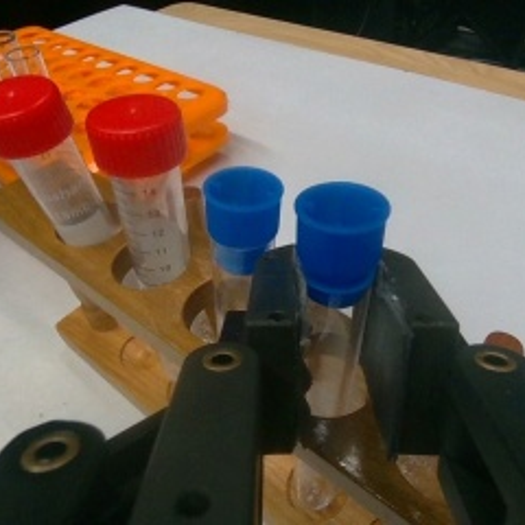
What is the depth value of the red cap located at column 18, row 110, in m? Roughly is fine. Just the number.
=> 0.11
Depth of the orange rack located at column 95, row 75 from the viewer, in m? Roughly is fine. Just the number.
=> 0.33
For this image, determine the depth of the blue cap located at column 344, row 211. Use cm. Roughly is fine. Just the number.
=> 7
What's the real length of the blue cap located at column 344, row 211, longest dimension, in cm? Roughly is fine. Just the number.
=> 2
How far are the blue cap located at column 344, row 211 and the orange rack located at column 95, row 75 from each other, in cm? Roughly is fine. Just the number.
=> 32
